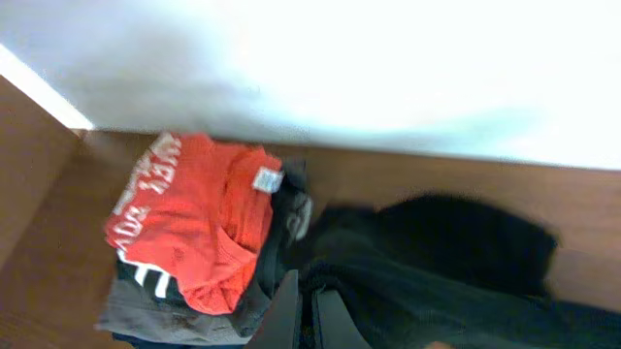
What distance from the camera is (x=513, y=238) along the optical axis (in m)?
0.454

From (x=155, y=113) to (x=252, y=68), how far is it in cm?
24.7

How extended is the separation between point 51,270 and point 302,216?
1.375 feet

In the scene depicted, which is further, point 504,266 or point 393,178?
point 393,178

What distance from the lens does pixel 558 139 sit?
1.517 ft

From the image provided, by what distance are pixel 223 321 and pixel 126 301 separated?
142mm

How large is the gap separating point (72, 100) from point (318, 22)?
50.0 cm

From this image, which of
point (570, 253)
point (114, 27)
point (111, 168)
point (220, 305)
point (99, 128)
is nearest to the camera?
point (220, 305)

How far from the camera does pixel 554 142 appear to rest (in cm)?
47.2

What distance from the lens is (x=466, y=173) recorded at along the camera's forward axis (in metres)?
0.520

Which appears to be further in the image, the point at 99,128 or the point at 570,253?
the point at 99,128

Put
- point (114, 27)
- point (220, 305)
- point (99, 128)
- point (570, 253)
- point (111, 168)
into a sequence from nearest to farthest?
point (220, 305) → point (114, 27) → point (570, 253) → point (111, 168) → point (99, 128)

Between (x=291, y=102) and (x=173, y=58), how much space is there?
7.07 inches

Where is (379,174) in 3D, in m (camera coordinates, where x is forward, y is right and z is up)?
(0.535, 0.116, 0.000)

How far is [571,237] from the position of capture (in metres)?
0.455

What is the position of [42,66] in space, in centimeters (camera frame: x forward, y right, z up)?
(50.6, -43.7, 17.7)

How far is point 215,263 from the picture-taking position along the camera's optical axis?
373mm

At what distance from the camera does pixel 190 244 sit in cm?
37.7

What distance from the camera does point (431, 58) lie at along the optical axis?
377 mm

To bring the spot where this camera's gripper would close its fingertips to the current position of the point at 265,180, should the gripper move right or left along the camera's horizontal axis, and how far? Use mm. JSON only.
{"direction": "left", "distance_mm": 61}

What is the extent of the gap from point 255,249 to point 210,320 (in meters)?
0.100

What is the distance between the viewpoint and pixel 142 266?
0.416m

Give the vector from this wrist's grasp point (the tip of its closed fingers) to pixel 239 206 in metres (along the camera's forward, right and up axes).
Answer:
(0.310, -0.092, -0.007)

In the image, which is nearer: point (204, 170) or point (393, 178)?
point (204, 170)

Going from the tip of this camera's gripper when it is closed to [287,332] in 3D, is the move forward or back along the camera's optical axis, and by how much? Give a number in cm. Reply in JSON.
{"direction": "back", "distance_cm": 3.5}

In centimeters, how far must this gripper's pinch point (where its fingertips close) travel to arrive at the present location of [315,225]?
39.8

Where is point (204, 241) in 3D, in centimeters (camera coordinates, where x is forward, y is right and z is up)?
(38.6, -13.2, -8.2)
